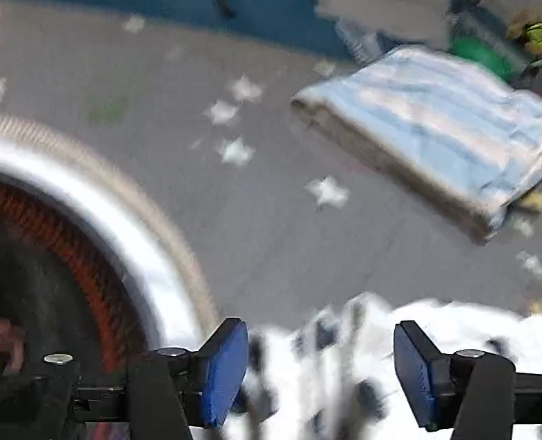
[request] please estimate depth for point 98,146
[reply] 306 millimeters
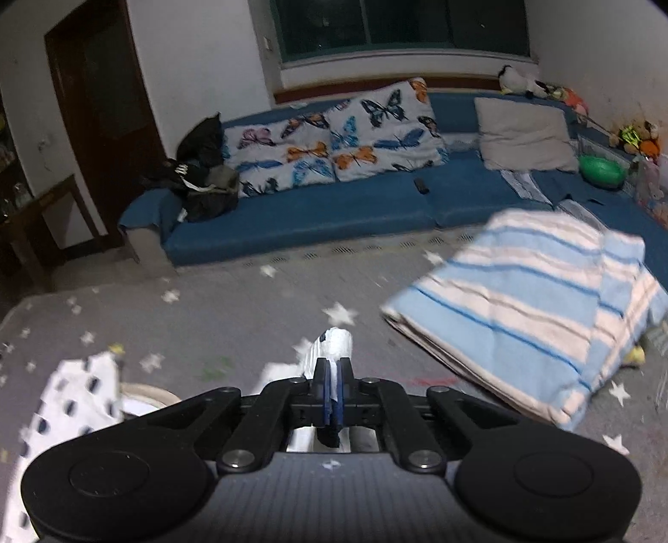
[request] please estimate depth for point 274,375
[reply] 260 millimeters
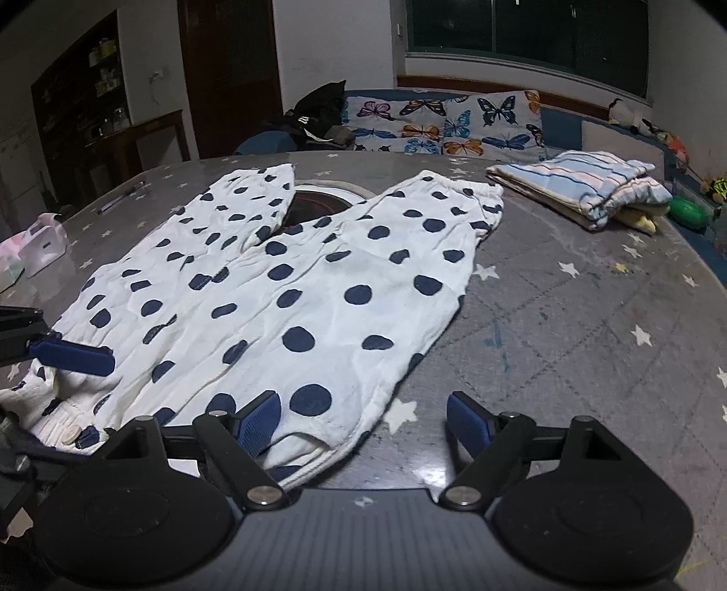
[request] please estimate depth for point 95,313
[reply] 222 millimeters
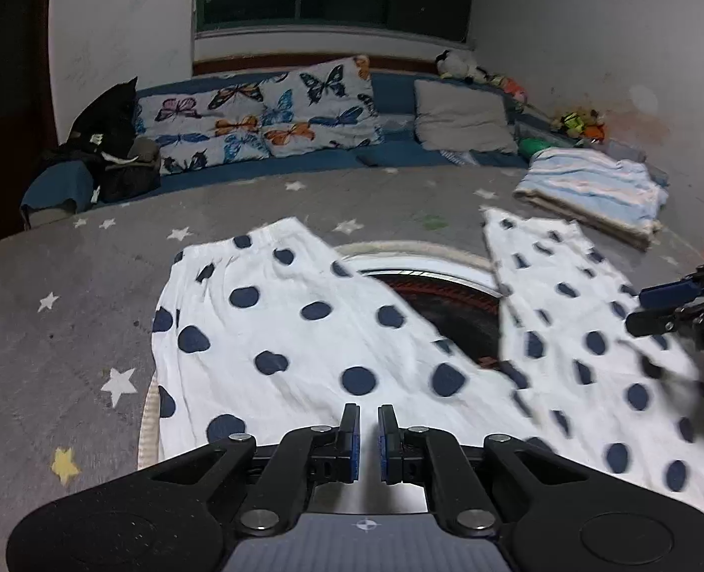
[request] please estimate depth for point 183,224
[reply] 335 millimeters
